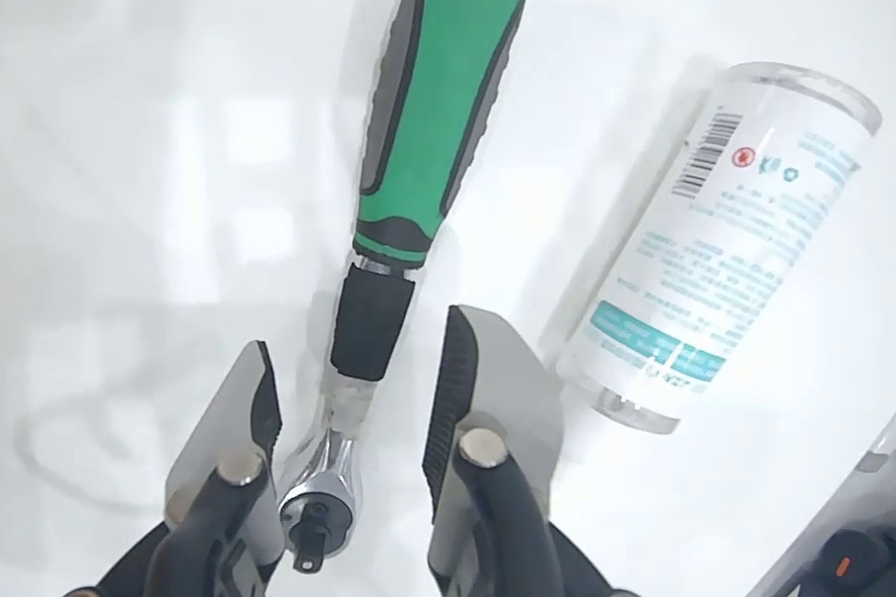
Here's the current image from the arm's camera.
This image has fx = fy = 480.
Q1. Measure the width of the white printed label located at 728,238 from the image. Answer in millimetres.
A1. About 39 millimetres, judging by the image.

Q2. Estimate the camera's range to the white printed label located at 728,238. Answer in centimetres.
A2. Roughly 11.5 centimetres from the viewpoint.

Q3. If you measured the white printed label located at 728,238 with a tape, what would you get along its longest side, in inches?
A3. 3.9 inches, roughly.

